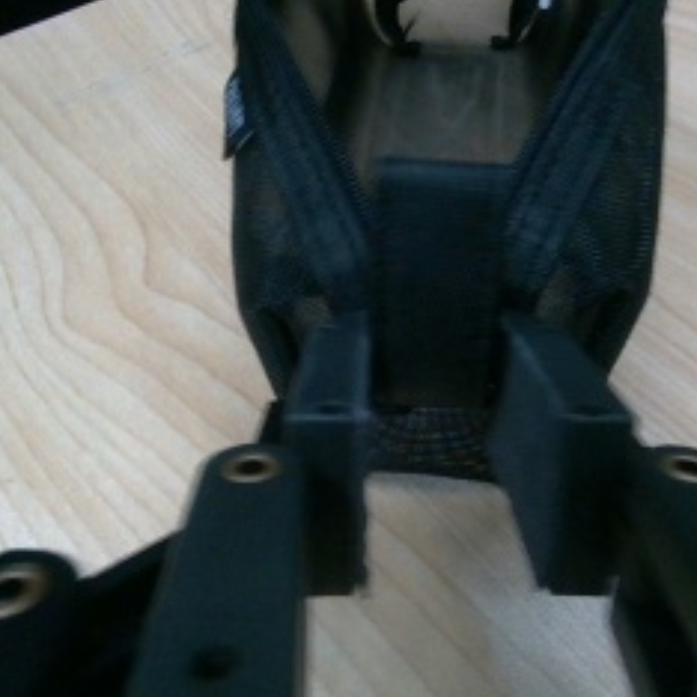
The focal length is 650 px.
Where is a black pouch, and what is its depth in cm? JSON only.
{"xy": [418, 215], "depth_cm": 8.4}
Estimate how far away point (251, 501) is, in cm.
6.6
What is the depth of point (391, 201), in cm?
8.4
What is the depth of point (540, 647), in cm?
12.3
